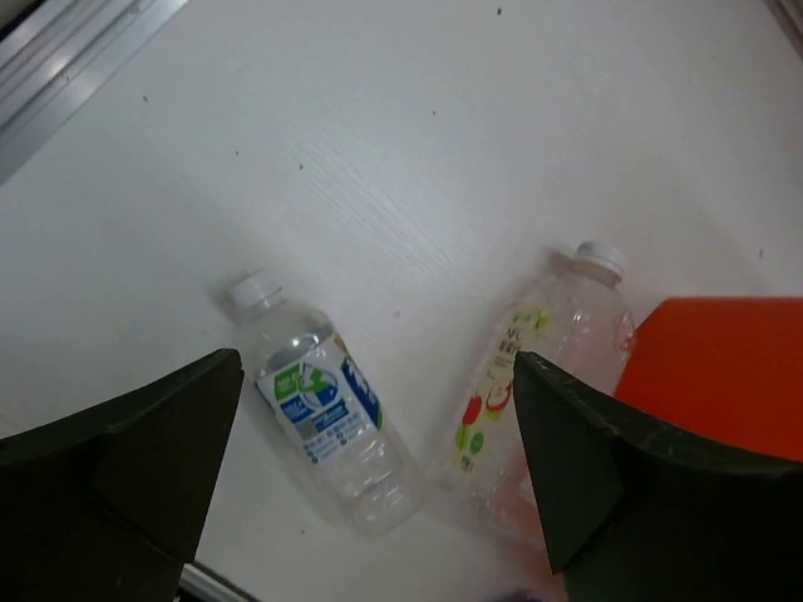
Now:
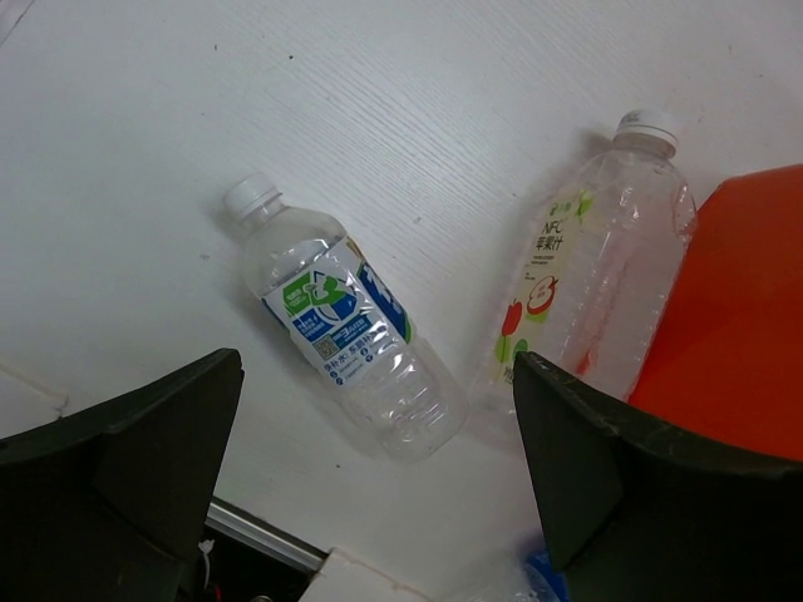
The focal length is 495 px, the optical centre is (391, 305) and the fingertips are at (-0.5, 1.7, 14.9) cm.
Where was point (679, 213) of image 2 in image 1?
[620, 333]
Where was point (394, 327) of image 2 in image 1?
[368, 415]
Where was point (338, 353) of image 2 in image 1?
[316, 435]
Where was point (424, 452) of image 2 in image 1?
[385, 528]
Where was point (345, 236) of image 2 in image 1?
[333, 332]
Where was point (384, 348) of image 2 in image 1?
[357, 433]
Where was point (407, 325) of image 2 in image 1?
[379, 414]
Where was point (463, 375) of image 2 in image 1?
[424, 457]
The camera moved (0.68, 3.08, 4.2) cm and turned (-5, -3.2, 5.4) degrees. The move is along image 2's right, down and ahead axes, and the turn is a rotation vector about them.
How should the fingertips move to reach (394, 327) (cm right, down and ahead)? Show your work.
Match in image 1: (368, 415)
Lens distortion: small
Corrected for the turn = (368, 415) rotated by (5, 3.2, -5.4) degrees = (404, 371)
Disparity in y = 371 - 327 = 44 px
Pixels from centre = 371 - 305 = 66 px
Depth = (focal length × move down - pixels from centre × move ahead) / disparity = (495 × 3.08 - 66 × 4.2) / 44 = (1524.6 - 277.2) / 44 = 1247.4 / 44 = 28.4 cm
Right of the camera = (x - centre x) × depth / focal length = (394 - 391) × 28.4 / 495 = 0.2 cm
Down from the camera = (y - centre y) × depth / focal length = (327 - 305) × 28.4 / 495 = 1.3 cm
Offset = (right, down, depth) - fingertips = (0.2, 1.3, 28.4) - (-0.5, 1.7, 14.9) = (0.7, -0.4, 13.5) cm
Between the fingers? no
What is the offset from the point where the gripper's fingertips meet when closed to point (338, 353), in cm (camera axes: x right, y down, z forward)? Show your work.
Match in image 1: (316, 435)
Lens distortion: small
Corrected for the turn = (316, 435) rotated by (5, 3.2, -5.4) degrees = (355, 394)
Disparity in y = 394 - 353 = 41 px
Pixels from centre = 394 - 305 = 89 px
Depth = (focal length × move down - pixels from centre × move ahead) / disparity = (495 × 3.08 - 89 × 4.2) / 41 = (1524.6 - 373.8) / 41 = 1150.8 / 41 = 28.1 cm
Right of the camera = (x - centre x) × depth / focal length = (338 - 391) × 28.1 / 495 = -3.0 cm
Down from the camera = (y - centre y) × depth / focal length = (353 - 305) × 28.1 / 495 = 2.7 cm
Offset = (right, down, depth) - fingertips = (-3.0, 2.7, 28.1) - (-0.5, 1.7, 14.9) = (-2.5, 1.0, 13.2) cm
Between the fingers? no
